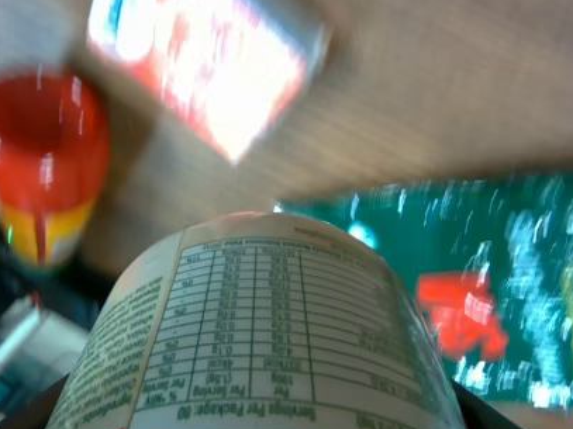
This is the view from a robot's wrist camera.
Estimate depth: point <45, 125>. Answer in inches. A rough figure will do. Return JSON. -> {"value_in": 8}
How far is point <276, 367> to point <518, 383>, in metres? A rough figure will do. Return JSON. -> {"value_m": 0.21}
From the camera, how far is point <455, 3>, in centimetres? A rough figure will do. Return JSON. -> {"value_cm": 14}
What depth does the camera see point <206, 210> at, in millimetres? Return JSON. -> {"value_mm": 247}
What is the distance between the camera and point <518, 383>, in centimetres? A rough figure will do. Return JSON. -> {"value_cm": 22}
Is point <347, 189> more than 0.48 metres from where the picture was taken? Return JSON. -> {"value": false}
